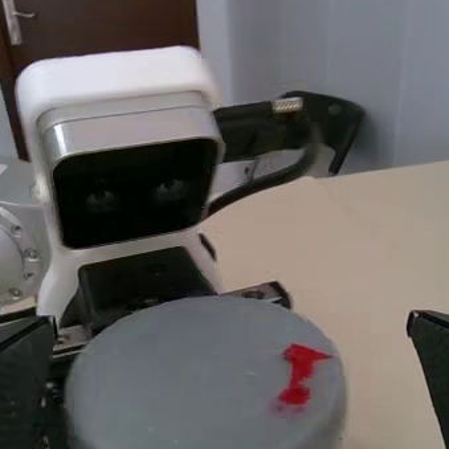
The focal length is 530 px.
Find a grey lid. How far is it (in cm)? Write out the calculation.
Position in the image: (182, 431)
Edges: (74, 431), (343, 379)
Apparent span = √((343 − 74)² + (431 − 379)²) = 274 px
True span ≈ 4.0 cm
Depth = focal length × true span / apparent span = 530 × 4.0 / 274 = 7.7 cm
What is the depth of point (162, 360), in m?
0.09
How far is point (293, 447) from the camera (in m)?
0.07
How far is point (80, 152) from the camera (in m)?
0.11
